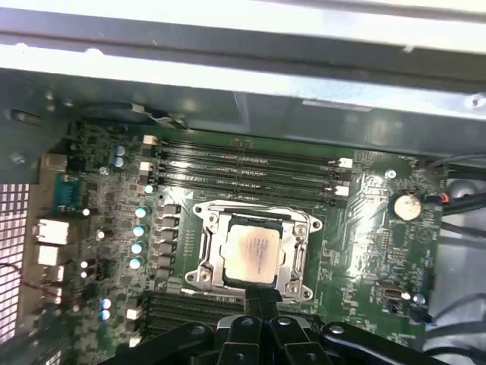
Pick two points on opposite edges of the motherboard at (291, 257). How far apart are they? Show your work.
Real size: about 28.8 cm
Edges: (82, 241), (433, 268)
Apparent size = sqrt((433 - 82)^2 + (268 - 241)^2) = 352 px
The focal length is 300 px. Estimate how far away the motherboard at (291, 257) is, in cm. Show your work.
Depth = focal length * real size / apparent size = 300 * 28.8 / 352 = 24.5 cm
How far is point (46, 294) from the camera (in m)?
0.239
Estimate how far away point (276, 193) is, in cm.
24.1
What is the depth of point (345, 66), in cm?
8.9
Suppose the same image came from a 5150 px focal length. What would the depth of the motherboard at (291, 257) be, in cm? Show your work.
Depth = focal length * real size / apparent size = 5150 * 28.8 / 352 = 421.4 cm
